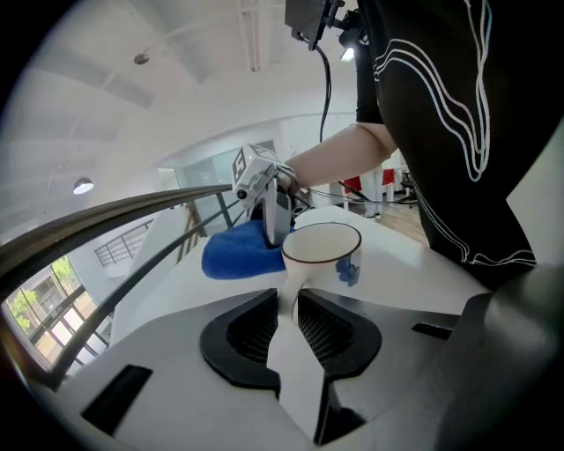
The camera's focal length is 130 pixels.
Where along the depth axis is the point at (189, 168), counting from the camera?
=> About 413.9 cm.
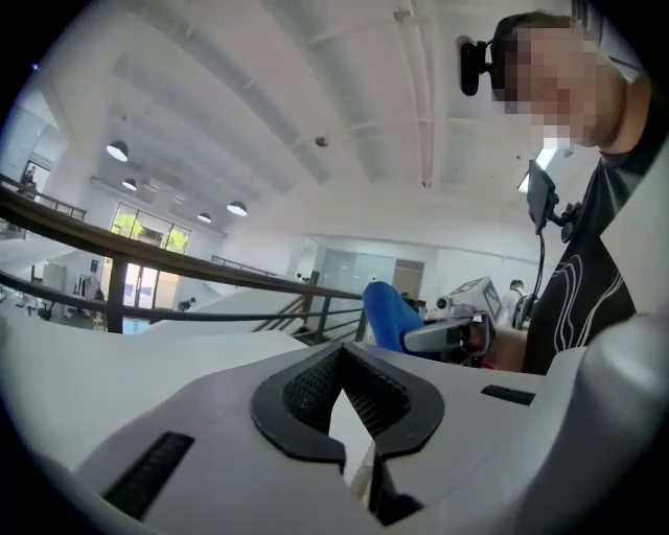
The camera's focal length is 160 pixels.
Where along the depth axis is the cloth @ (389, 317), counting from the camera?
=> About 17.4 cm.
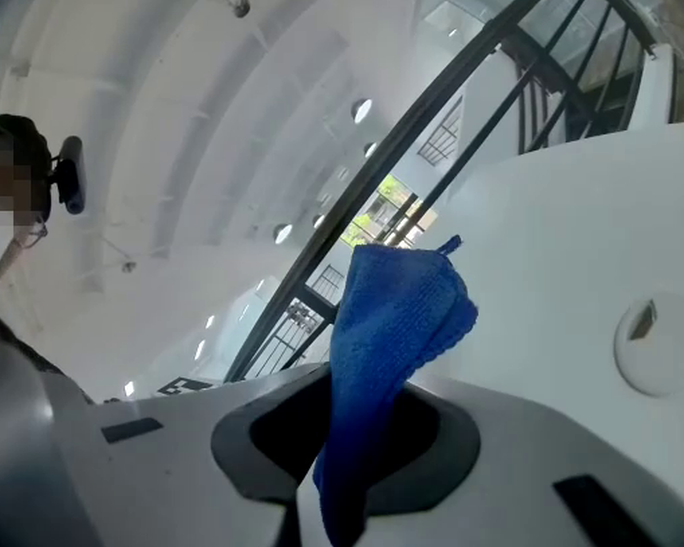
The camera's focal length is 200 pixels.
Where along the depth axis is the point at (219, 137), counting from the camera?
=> About 288.1 cm.
